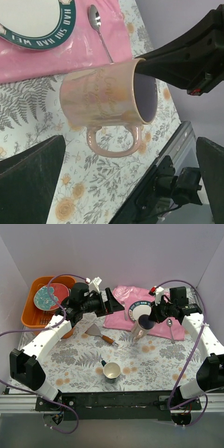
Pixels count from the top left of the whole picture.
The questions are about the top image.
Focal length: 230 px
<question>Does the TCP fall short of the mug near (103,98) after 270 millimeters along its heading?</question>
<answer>Nope</answer>
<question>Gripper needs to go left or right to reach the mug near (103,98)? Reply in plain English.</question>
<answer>Horizontally, the mug near (103,98) is offset from the gripper to the left.</answer>
